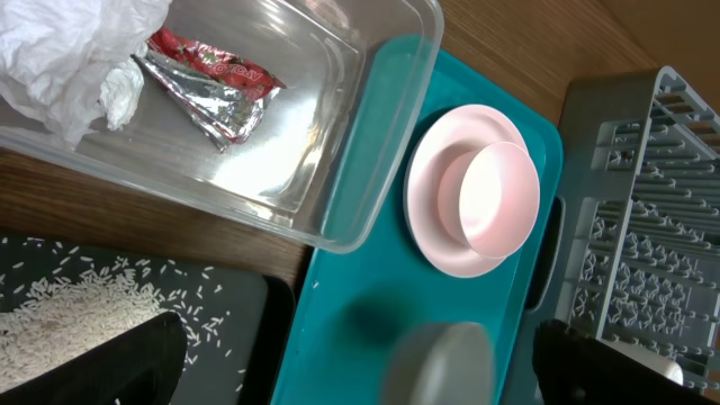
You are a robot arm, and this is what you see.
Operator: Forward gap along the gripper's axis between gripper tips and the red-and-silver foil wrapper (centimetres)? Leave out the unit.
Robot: 19.3
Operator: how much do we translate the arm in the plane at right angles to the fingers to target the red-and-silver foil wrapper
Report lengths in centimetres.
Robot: 9.6 left, 3.2 up
